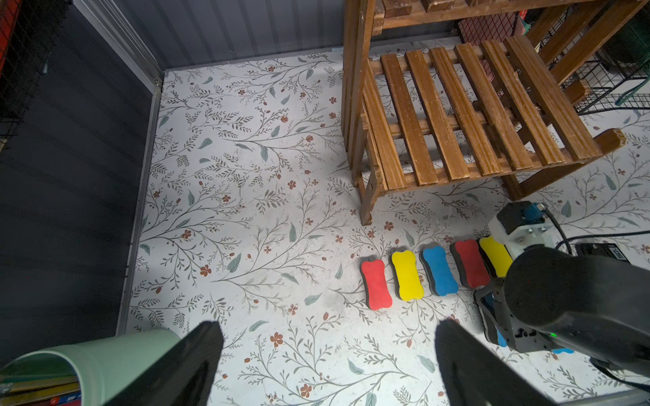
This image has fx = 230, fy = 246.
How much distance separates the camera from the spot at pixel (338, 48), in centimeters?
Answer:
56.8 cm
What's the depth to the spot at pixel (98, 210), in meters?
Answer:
0.394 m
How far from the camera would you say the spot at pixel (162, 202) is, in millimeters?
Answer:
437 mm
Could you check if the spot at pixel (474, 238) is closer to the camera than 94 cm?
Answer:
yes
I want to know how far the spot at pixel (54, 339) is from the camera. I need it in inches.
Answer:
12.5 in
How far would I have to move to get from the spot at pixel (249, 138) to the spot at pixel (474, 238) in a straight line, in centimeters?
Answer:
47.0 cm
